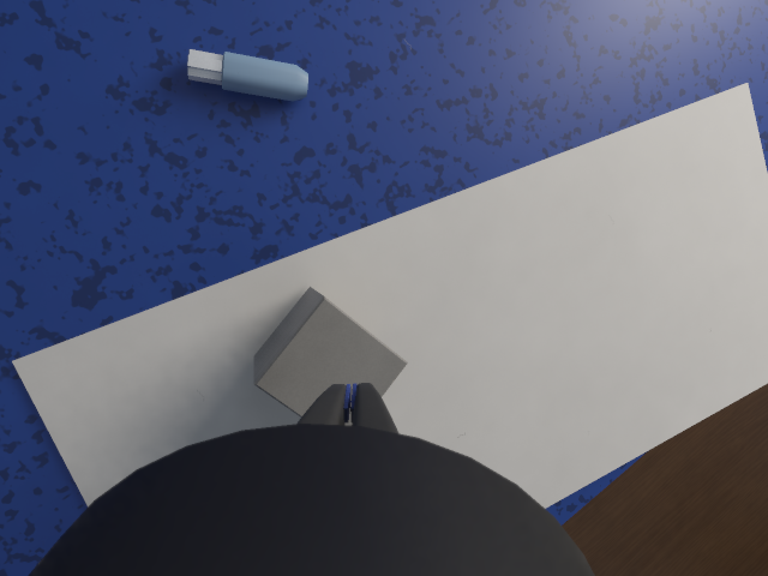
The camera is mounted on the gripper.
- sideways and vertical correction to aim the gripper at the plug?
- left: 5.1 centimeters and up: 11.1 centimeters
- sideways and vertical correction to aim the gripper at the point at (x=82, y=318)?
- left: 13.0 centimeters and up: 0.1 centimeters
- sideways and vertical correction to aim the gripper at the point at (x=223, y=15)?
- left: 6.5 centimeters and up: 14.0 centimeters
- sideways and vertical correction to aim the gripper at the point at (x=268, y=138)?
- left: 4.6 centimeters and up: 8.3 centimeters
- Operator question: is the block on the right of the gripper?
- no
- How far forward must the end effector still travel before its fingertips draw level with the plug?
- roughly 10.0 centimeters
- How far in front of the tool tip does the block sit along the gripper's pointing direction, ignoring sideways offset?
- roughly 4.2 centimeters
